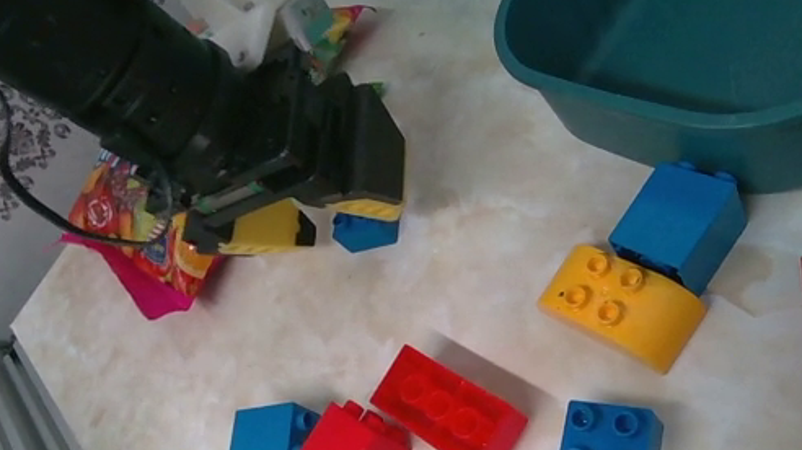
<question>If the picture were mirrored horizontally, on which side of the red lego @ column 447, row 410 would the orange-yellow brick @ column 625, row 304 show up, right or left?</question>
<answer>left</answer>
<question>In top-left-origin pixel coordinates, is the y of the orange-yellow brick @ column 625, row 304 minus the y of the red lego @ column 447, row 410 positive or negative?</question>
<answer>negative</answer>
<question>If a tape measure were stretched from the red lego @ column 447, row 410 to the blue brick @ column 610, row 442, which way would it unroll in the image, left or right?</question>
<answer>right</answer>
